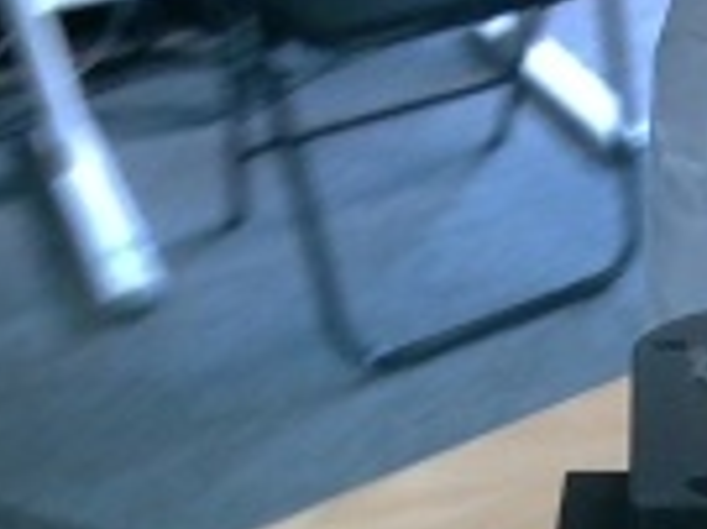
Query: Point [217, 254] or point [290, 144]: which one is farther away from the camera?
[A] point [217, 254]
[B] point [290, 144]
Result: A
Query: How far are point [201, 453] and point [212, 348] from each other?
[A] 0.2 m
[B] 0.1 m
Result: A
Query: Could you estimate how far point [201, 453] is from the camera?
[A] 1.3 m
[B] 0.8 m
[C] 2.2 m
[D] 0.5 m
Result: A
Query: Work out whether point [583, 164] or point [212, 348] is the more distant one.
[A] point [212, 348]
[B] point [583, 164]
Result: B
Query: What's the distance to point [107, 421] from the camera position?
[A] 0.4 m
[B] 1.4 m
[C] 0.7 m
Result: B
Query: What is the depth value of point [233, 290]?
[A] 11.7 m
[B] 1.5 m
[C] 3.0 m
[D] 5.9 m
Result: B
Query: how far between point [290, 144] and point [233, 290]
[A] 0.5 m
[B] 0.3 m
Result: B
